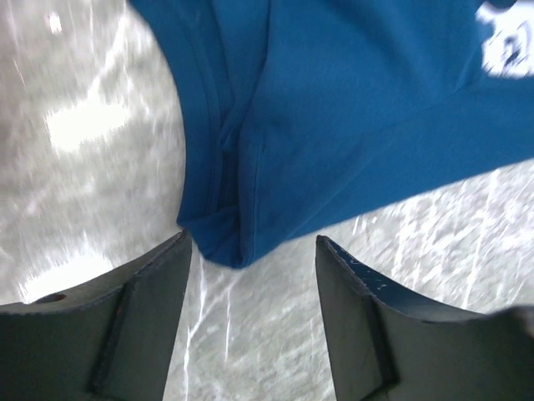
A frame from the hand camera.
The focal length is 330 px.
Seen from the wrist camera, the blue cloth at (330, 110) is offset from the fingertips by 50 mm right.
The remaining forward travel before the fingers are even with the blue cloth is 113 mm.
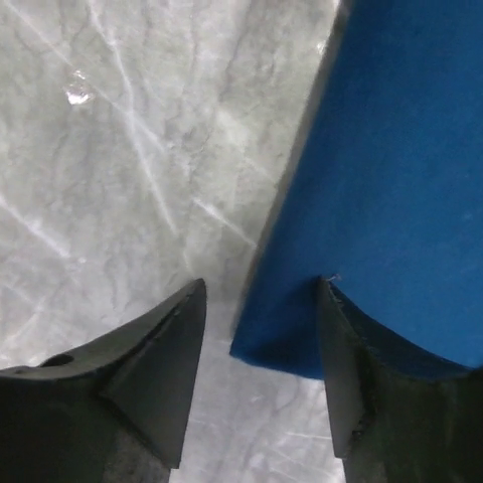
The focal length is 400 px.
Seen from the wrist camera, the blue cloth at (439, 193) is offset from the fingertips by 62 mm right.
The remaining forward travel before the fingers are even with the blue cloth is 18 mm.
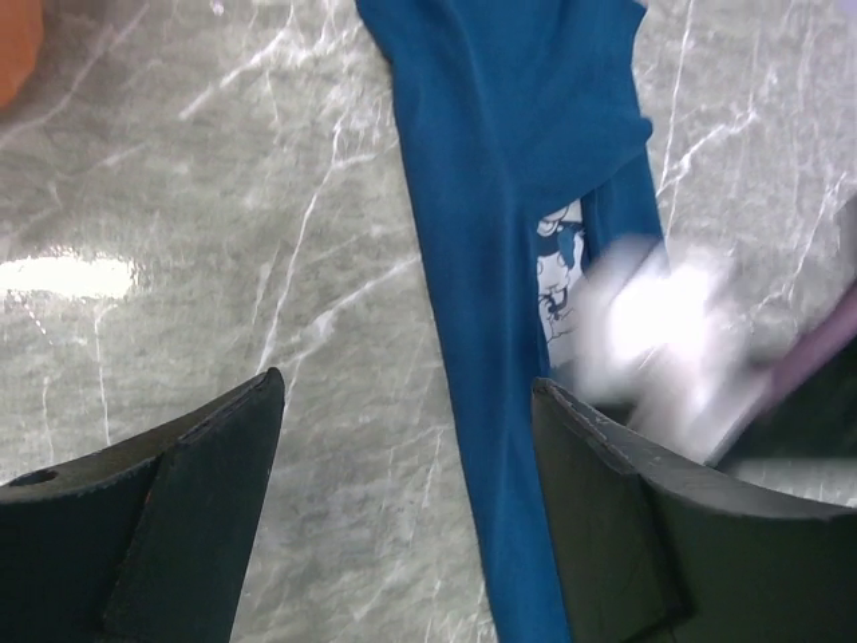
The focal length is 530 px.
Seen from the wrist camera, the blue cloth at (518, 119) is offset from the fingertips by 67 mm right.
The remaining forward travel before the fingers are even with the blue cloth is 263 mm.
